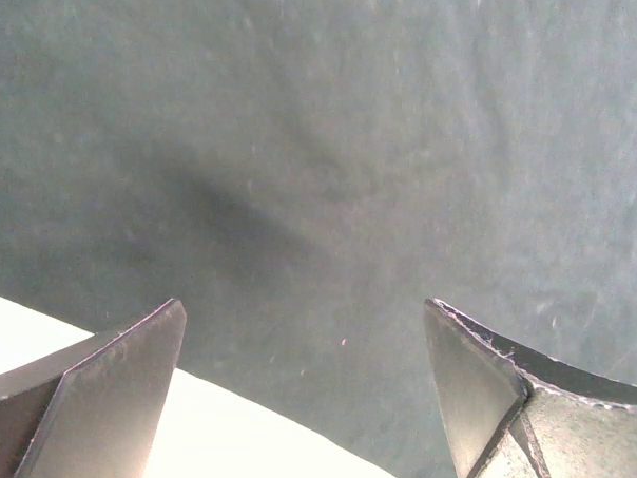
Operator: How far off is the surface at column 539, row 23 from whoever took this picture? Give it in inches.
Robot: 8.1
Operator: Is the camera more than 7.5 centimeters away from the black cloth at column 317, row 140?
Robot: yes
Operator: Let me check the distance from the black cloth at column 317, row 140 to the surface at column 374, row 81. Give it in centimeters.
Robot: 3.7
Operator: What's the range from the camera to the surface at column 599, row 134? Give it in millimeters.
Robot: 243
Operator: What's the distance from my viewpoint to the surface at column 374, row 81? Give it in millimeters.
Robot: 184
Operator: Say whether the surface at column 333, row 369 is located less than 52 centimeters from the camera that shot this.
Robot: yes
